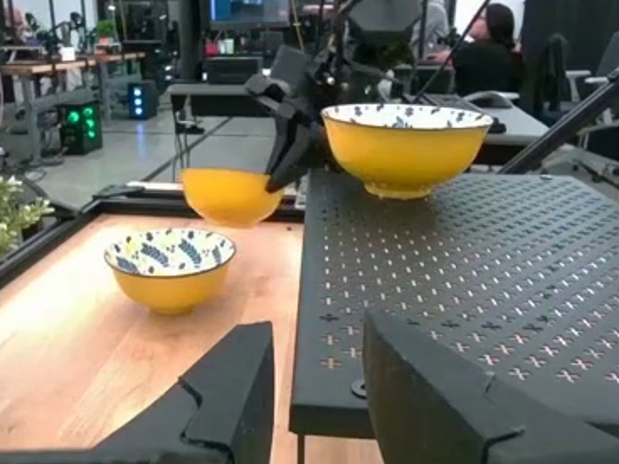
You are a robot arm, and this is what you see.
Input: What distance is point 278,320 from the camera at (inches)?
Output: About 19.6 inches.
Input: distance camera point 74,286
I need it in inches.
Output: About 21.3 inches.
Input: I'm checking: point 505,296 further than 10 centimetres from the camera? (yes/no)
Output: Yes.
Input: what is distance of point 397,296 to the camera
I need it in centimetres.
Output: About 25.2 centimetres.
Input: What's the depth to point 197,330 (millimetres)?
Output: About 472 millimetres.
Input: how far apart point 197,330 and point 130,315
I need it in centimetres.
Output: About 7.0 centimetres.
